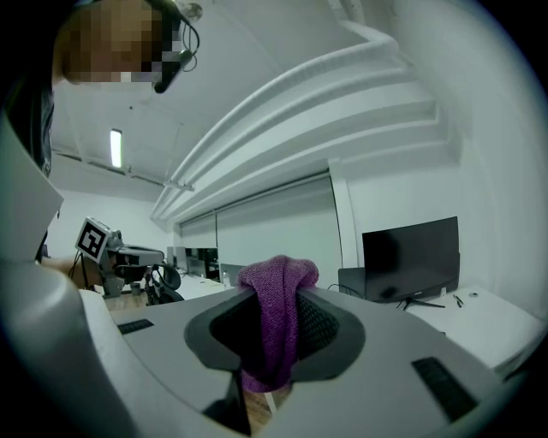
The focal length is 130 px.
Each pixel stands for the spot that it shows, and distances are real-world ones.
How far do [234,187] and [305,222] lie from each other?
2.987 feet

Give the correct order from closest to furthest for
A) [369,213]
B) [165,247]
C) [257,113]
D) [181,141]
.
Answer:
[369,213]
[257,113]
[181,141]
[165,247]

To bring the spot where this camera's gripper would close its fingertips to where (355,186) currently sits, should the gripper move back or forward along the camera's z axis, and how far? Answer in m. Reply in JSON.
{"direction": "forward", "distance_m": 0.703}

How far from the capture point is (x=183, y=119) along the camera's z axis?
1.639 meters

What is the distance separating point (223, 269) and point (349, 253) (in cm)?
125.3

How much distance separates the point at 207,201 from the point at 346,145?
73.39 inches

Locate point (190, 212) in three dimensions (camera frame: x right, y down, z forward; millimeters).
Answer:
(-1618, -101, 2158)

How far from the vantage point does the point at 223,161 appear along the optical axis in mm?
1466

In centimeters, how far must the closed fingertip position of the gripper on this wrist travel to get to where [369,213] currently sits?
89.8

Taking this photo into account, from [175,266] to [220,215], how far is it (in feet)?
4.498

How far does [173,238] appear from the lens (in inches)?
102.82

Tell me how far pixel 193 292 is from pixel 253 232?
92.4 centimetres

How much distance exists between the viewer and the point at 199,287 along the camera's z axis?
1226 millimetres

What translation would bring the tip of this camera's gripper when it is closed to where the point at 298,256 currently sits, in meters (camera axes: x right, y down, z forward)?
(0.209, 0.309, 1.076)

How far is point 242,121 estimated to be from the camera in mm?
1512

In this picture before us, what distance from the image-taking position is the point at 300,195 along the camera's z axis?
123.4 cm

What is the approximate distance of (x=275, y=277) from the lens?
0.093 m

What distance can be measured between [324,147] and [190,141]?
2678mm

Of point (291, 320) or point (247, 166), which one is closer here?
point (291, 320)

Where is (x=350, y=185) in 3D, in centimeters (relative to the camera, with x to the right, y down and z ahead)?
(52.1, -23.2, 83.0)

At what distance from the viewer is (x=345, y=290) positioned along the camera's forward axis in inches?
27.35

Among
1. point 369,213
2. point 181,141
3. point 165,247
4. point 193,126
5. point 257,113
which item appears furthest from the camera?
point 165,247

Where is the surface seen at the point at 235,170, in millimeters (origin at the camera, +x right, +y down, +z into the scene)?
(-466, -527, 1352)

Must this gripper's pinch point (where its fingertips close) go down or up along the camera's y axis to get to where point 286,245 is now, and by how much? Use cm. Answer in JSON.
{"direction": "down", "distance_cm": 21.7}

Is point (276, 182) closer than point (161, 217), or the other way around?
point (276, 182)

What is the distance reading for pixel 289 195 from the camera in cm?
129.5

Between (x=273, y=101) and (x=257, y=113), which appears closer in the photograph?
(x=273, y=101)
